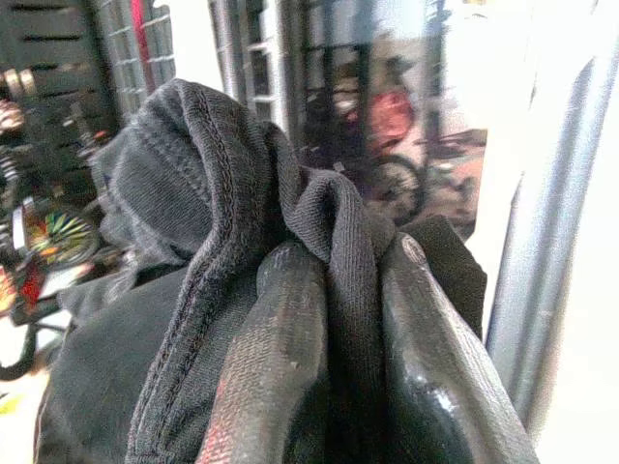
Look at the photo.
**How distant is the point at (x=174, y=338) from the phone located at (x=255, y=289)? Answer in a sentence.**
I can't answer that: there isn't a phone in the photo.

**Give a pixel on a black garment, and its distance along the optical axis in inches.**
(x=192, y=192), 4.0 in

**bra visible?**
nope

